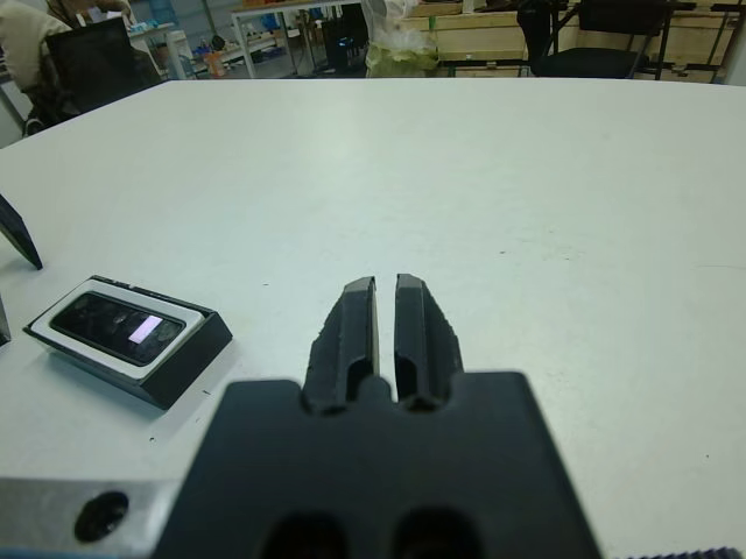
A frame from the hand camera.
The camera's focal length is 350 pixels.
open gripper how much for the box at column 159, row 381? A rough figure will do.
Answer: 5 centimeters
